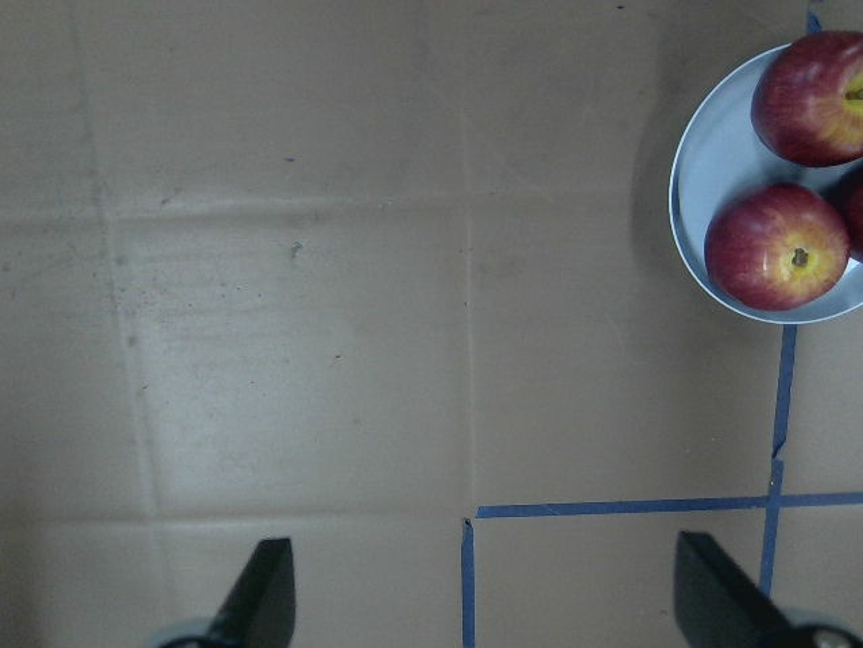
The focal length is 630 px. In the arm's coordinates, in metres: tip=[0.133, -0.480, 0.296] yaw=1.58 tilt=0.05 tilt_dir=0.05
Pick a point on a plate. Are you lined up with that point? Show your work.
Plate: pixel (723, 161)
Spot straight below the gripper: (453, 343)
Gap right in the picture: about 0.183 m
Gap up in the picture: about 0.121 m
Picture right, in the arm's axes = (cos(yaw), sin(yaw)) = (cos(1.58), sin(1.58)) = (-0.009, 1.000)
Picture up, in the arm's axes = (-sin(yaw), cos(yaw)) = (-1.000, -0.009)
Move = gap right * picture right + gap up * picture up = 0.183 * (-0.009, 1.000) + 0.121 * (-1.000, -0.009) = (-0.123, 0.182) m
Goal = tip + move = (0.133, -0.480) + (-0.123, 0.182) = (0.010, -0.298) m
Length of the move = sqrt((-0.123)^2 + 0.182^2) = 0.220 m
Lined up (within 0.02 m)? 0.220 >= 0.02, so no
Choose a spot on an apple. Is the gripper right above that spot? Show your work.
Apple: pixel (777, 243)
Spot straight below the gripper: (453, 343)
Gap right in the picture: about 0.191 m
Gap up in the picture: about 0.068 m
Picture right, in the arm's axes = (cos(yaw), sin(yaw)) = (cos(1.58), sin(1.58)) = (-0.009, 1.000)
Picture up, in the arm's axes = (-sin(yaw), cos(yaw)) = (-1.000, -0.009)
Move = gap right * picture right + gap up * picture up = 0.191 * (-0.009, 1.000) + 0.068 * (-1.000, -0.009) = (-0.070, 0.190) m
Goal = tip + move = (0.133, -0.480) + (-0.070, 0.190) = (0.063, -0.290) m
Length of the move = sqrt((-0.070)^2 + 0.190^2) = 0.202 m
Lined up (within 0.02 m)? 0.202 >= 0.02, so no
